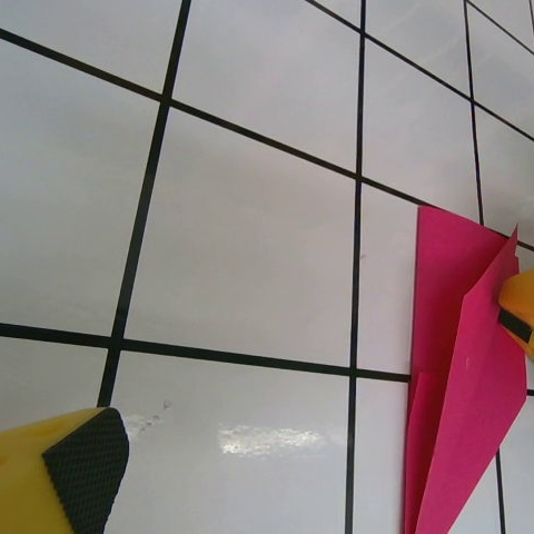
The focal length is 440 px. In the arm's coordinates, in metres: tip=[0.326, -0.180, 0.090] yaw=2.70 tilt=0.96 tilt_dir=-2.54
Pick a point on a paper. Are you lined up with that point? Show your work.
Paper: pixel (468, 381)
Where the gripper would land if it went straight down: (203, 425)
Error right in the picture ≈ 0.134 m
Error up in the picture ≈ 0.021 m
Picture right, in the arm's axes = (cos(yaw), sin(yaw)) = (cos(2.70), sin(2.70)) = (-0.904, 0.427)
Picture up, in the arm's axes = (-sin(yaw), cos(yaw)) = (-0.427, -0.904)
Move = error right * picture right + error up * picture up = 0.134 * (-0.904, 0.427) + 0.021 * (-0.427, -0.904) = (-0.130, 0.038) m
Goal = tip + move = (0.326, -0.180) + (-0.130, 0.038) = (0.196, -0.142) m
Length of the move = sqrt((-0.130)^2 + 0.038^2) = 0.135 m
Lined up (within 0.02 m)? 0.135 >= 0.02, so no
